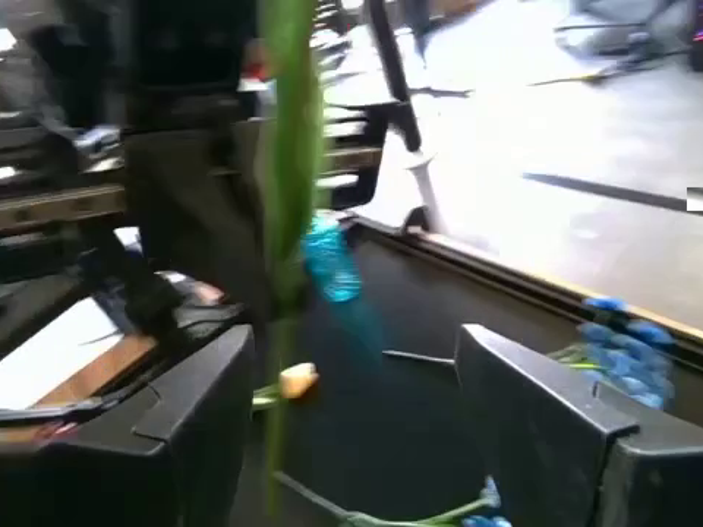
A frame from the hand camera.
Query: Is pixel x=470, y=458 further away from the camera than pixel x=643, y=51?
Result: no
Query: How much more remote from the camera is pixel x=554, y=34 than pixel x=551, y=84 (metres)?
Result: 0.46
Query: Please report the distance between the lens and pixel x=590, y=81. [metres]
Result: 2.85
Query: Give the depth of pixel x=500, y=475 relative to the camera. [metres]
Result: 0.09
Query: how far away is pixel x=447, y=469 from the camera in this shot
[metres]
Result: 0.48
